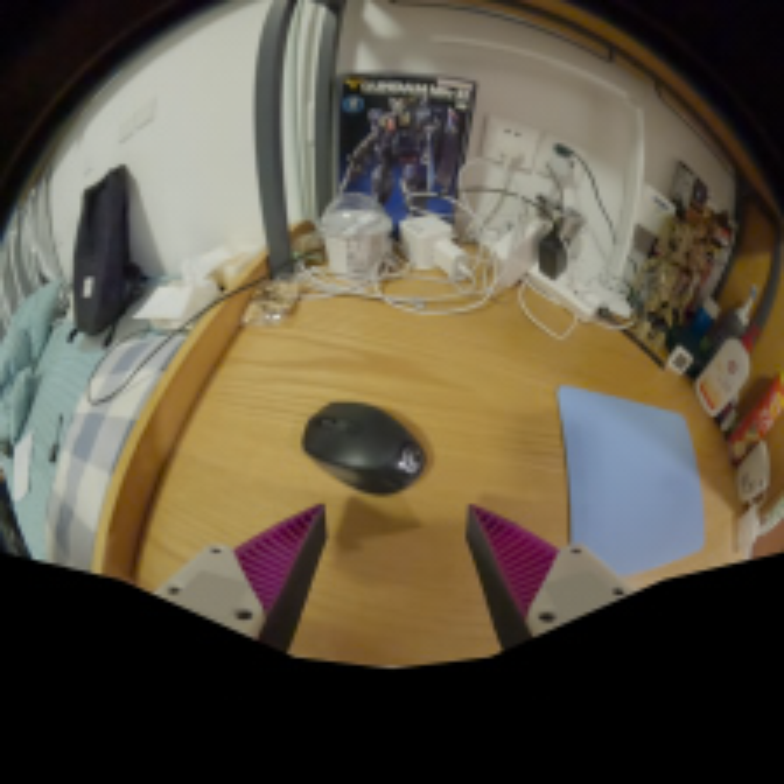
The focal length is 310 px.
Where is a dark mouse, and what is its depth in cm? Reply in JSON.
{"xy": [362, 446], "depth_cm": 22.0}
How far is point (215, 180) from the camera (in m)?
0.450
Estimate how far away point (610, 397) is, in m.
0.305
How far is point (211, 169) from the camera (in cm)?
42.6
